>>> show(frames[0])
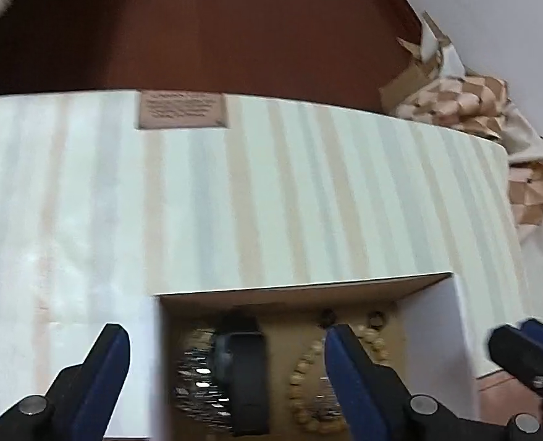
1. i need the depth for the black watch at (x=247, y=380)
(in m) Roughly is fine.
The black watch at (x=247, y=380) sits about 0.18 meters away.
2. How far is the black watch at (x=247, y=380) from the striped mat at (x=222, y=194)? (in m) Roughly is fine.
roughly 0.14 meters
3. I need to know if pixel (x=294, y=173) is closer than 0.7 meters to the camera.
Yes.
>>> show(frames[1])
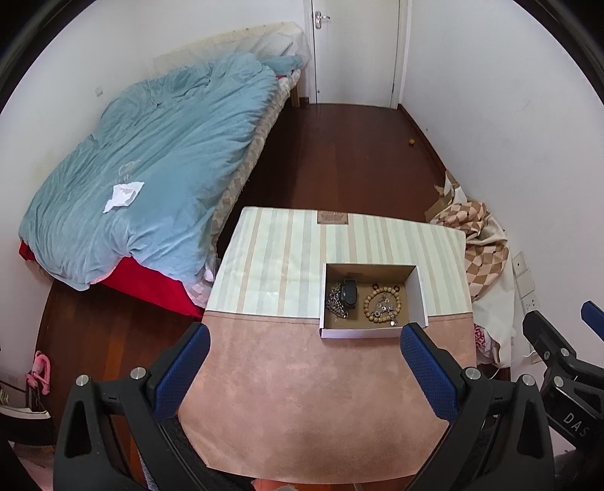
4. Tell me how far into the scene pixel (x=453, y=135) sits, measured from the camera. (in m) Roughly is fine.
Pixel (x=453, y=135) sits about 1.09 meters away.
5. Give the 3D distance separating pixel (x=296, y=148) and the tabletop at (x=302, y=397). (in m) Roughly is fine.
It comes to 1.55 meters.
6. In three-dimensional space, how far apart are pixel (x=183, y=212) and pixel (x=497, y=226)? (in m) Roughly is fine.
roughly 1.13 meters
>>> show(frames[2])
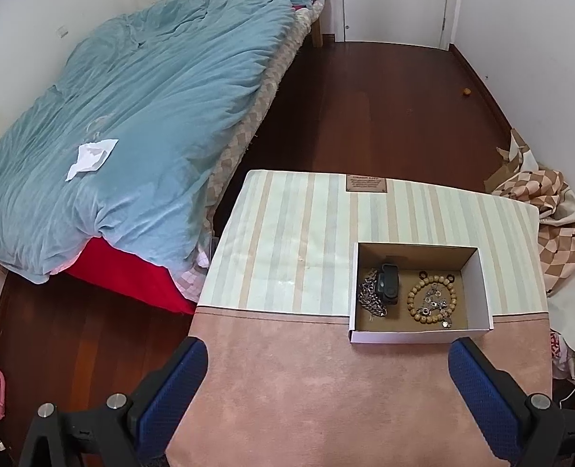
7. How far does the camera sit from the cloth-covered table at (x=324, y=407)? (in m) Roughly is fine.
Roughly 0.33 meters from the viewpoint.
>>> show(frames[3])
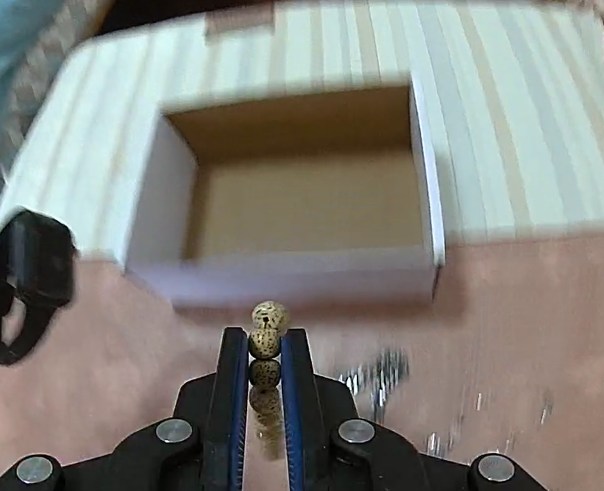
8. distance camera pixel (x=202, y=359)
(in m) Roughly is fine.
It's 0.29 meters away.
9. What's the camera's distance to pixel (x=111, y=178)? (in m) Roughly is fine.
That's 0.37 meters.
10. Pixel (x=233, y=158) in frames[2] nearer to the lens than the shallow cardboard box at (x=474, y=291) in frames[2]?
No.
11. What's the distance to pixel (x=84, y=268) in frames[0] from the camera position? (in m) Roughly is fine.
Looks like 0.23 meters.
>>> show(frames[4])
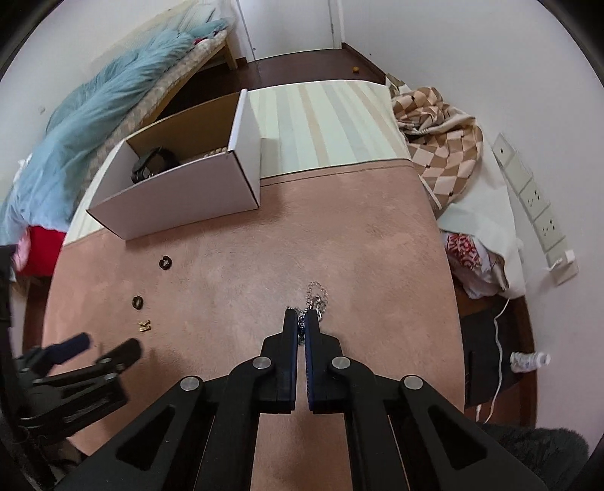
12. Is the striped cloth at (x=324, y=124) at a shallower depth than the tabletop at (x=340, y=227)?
No.
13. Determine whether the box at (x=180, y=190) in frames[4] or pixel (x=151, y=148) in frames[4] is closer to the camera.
The box at (x=180, y=190) in frames[4] is closest.
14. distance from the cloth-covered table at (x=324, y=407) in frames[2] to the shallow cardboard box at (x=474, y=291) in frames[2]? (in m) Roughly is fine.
Approximately 0.26 meters.
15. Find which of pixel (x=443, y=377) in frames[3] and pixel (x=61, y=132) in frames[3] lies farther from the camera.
Pixel (x=61, y=132) in frames[3] is more distant.
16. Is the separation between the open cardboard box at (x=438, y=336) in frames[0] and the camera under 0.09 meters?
No.
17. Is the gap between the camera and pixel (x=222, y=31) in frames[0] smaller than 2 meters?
Yes.
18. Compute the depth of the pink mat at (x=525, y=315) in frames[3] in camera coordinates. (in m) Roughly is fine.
Approximately 0.26 meters.
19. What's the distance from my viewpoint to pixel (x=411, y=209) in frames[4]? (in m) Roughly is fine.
Close to 0.19 meters.
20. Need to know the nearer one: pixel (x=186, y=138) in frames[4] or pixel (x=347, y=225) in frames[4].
Closer: pixel (x=347, y=225) in frames[4]
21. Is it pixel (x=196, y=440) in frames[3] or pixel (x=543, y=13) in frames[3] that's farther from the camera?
Looks like pixel (x=543, y=13) in frames[3].
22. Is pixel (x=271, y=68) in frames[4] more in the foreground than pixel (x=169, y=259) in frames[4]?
No.
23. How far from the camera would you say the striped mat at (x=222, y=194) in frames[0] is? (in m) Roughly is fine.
I'd say 0.28 meters.
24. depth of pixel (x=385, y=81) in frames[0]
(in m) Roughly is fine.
It's 1.06 meters away.
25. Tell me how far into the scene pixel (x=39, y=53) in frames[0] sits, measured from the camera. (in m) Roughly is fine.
Pixel (x=39, y=53) in frames[0] sits about 0.84 meters away.
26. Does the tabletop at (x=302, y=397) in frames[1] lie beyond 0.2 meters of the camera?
Yes.
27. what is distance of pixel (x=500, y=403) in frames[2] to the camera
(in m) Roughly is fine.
Maybe 0.06 meters.
